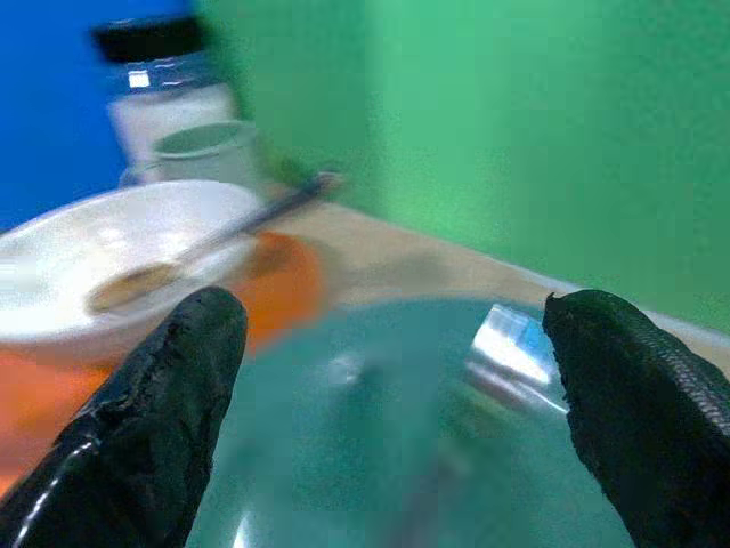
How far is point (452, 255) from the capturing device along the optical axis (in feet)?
1.03

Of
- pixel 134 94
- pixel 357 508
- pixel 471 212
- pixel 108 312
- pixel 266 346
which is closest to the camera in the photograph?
pixel 357 508

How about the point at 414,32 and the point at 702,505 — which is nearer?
the point at 702,505

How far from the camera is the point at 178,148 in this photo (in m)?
0.36

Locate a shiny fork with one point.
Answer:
(508, 344)

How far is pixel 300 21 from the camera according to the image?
352 mm

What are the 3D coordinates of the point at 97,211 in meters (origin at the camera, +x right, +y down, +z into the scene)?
(-0.174, -0.038, 0.295)

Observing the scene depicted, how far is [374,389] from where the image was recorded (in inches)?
8.05

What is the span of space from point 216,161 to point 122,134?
19.0 cm

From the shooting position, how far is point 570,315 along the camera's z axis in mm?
90

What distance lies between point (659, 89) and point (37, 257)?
34.0 centimetres

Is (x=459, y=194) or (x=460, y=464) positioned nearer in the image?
(x=460, y=464)

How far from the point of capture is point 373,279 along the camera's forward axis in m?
0.30

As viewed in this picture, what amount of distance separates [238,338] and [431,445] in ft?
0.39

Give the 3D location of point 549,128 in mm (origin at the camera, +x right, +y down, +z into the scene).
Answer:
(100, -78, 255)

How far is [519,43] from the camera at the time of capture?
9.67 inches

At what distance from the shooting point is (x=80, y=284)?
27.9 centimetres

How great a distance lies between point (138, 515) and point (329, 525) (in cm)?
12.2
